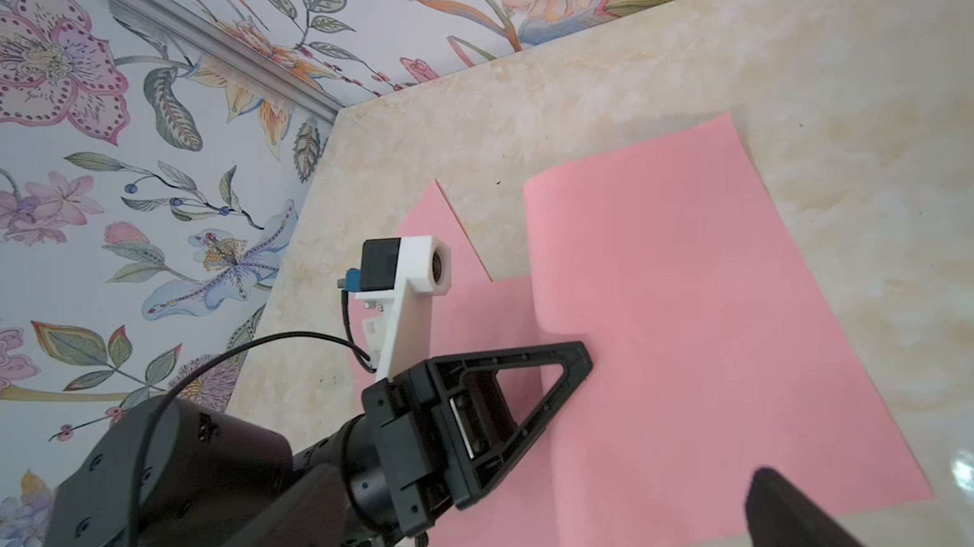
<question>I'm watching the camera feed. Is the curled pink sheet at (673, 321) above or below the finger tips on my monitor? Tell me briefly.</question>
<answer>In the shot, the curled pink sheet at (673, 321) is above the finger tips.</answer>
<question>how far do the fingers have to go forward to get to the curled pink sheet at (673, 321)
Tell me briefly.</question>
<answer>13.1cm from the fingertips.</answer>
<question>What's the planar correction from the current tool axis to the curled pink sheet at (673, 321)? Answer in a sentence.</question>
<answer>Move the gripper 6.9cm right and 4.4cm down.</answer>
